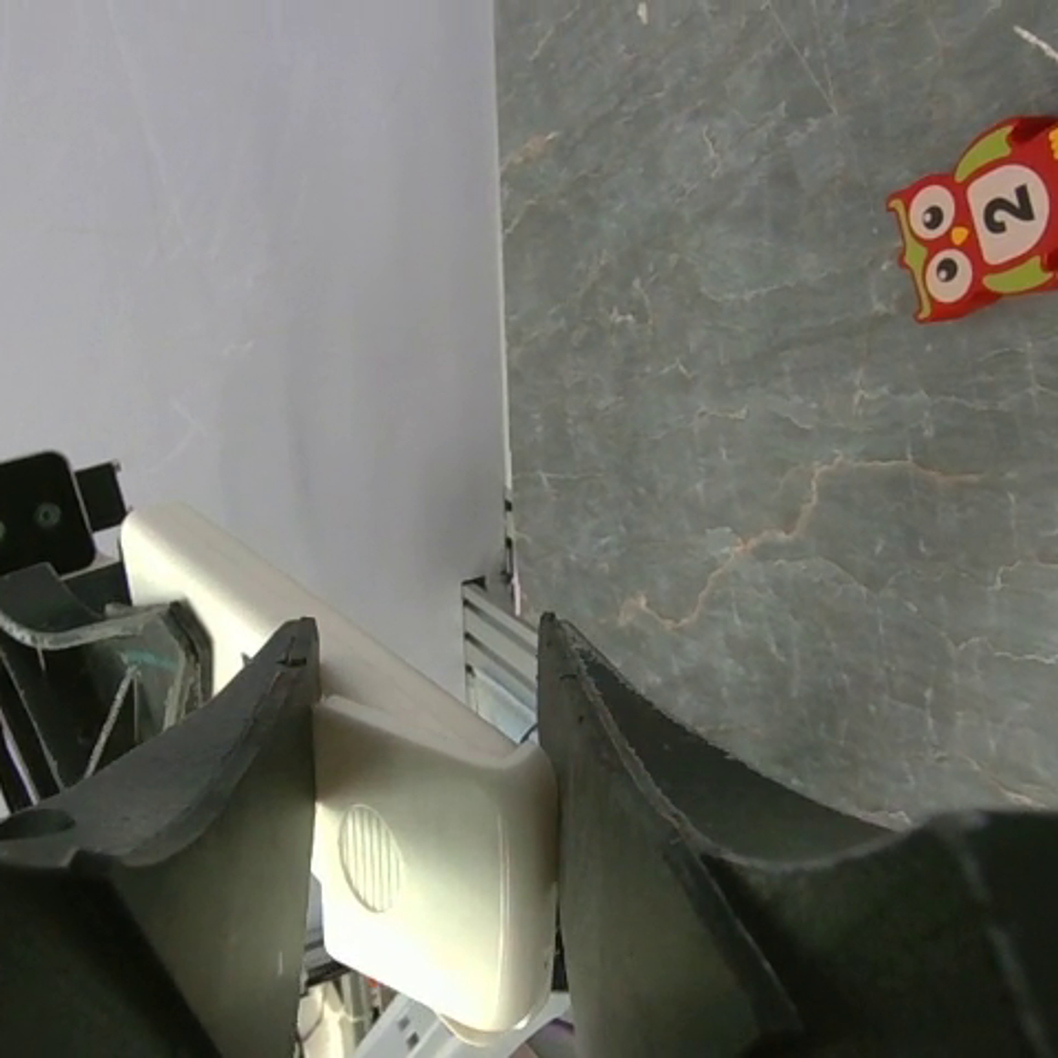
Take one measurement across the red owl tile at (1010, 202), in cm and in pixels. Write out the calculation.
Physical size ≈ 5.5 cm
Endpoints: (989, 130), (1037, 293)
Size in the image = sqrt((1037 - 989)^2 + (293 - 130)^2) = 170 px
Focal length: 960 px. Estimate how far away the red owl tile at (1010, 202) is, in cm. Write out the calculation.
Distance from the camera = focal length * physical size / size in the image = 960 * 5.5 / 170 = 31.1 cm
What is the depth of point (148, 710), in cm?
21.5
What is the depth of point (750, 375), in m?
0.444
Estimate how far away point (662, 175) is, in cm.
47.3
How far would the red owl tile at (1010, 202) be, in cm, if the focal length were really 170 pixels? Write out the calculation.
Distance from the camera = focal length * physical size / size in the image = 170 * 5.5 / 170 = 5.5 cm
